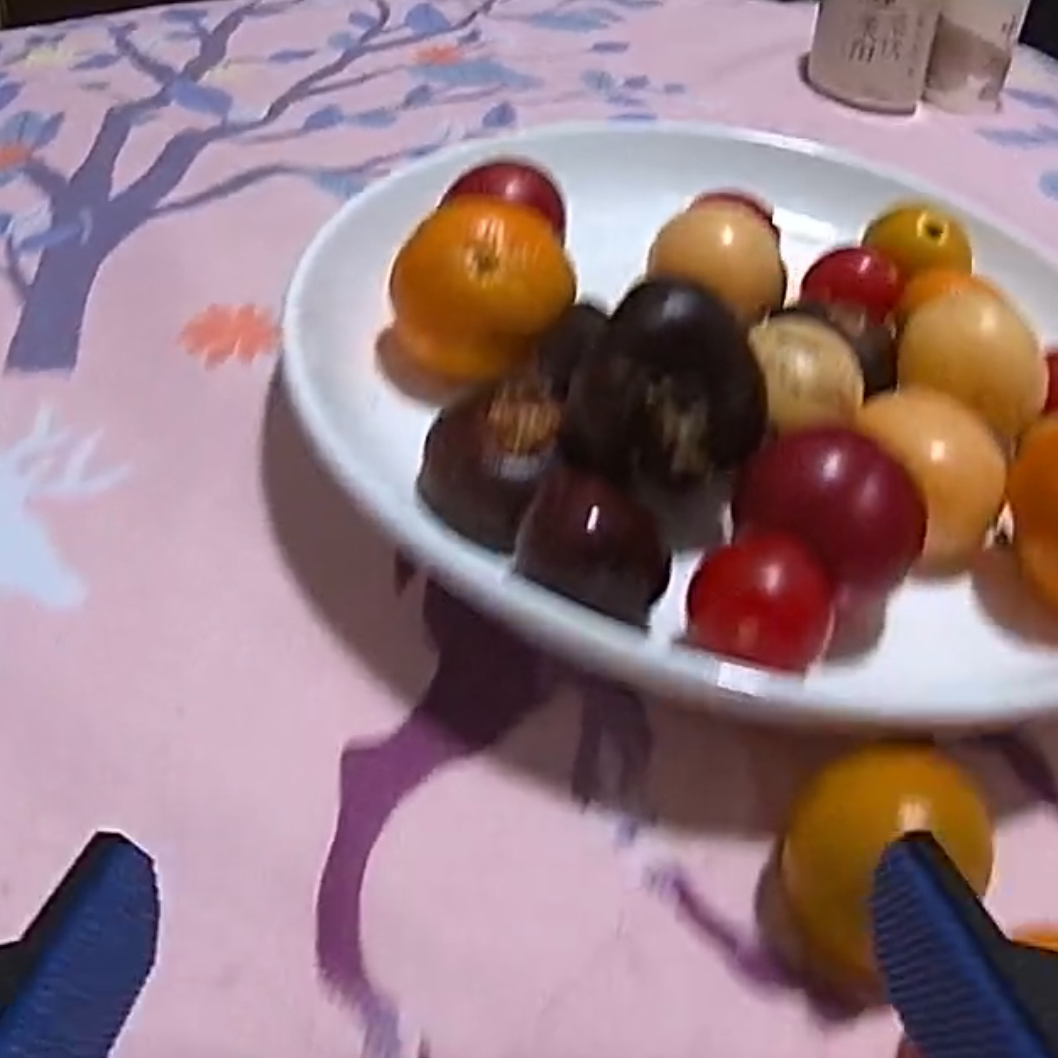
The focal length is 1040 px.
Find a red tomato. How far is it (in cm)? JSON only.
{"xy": [764, 595], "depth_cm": 18.4}
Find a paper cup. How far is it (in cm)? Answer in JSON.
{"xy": [981, 0], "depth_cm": 46.4}
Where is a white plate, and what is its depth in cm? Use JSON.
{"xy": [605, 183], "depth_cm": 33.6}
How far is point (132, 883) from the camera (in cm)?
10.9
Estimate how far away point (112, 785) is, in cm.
18.6
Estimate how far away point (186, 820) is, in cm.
18.2
